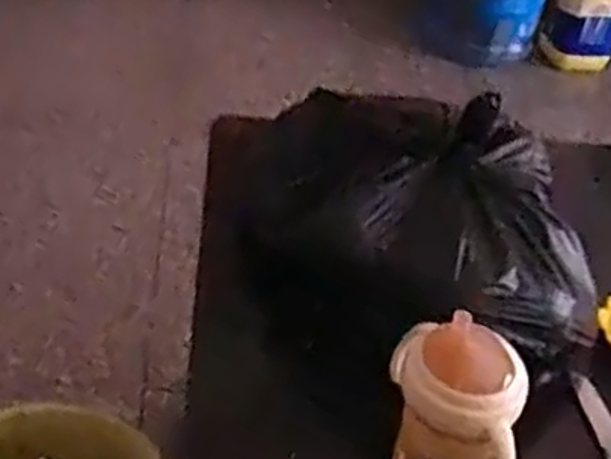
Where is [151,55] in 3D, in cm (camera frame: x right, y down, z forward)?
(-32.7, -37.1, 199.7)

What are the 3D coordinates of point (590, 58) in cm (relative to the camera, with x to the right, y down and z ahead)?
(64.0, -38.4, 208.0)

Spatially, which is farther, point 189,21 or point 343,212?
point 189,21

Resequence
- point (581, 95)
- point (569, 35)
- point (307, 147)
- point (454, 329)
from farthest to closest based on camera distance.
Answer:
point (569, 35)
point (581, 95)
point (307, 147)
point (454, 329)

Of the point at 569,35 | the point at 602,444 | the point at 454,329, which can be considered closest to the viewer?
the point at 454,329

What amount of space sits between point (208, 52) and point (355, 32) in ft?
1.07

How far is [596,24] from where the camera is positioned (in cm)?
203.6

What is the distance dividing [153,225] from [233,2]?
0.76m

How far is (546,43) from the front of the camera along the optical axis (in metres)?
2.10

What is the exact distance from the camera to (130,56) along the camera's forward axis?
6.510 ft

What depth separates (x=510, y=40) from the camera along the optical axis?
6.716 ft

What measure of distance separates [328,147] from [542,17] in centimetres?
143.1

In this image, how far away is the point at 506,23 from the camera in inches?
79.48

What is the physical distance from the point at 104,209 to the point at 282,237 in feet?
2.66

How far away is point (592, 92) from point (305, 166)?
4.081 ft

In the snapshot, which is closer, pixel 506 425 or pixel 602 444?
pixel 506 425

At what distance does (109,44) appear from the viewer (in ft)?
6.53

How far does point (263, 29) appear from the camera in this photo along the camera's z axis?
2.07 m

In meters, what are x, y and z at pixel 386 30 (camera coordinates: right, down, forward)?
(0.181, -0.440, 2.069)

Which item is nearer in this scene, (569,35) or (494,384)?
(494,384)

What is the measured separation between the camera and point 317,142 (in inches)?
31.26

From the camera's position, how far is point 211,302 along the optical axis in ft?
2.76

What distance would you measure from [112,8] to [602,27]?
3.527ft
